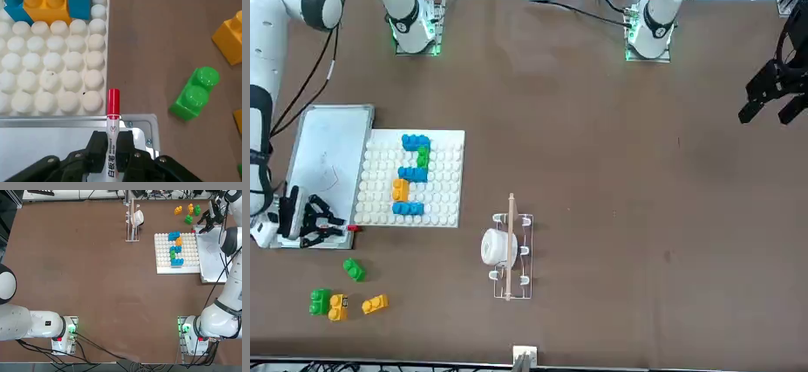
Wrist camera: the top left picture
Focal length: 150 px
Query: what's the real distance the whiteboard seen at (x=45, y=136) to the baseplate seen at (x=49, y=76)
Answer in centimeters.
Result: 8.0 centimetres
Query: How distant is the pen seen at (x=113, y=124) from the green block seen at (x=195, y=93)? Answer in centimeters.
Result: 10.3 centimetres
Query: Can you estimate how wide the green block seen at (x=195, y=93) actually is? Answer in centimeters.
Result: 3.5 centimetres
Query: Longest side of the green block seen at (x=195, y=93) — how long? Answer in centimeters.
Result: 7.8 centimetres
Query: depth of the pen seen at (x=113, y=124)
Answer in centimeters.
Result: 13.5 centimetres
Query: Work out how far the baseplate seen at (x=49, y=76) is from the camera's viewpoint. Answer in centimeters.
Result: 20.1 centimetres
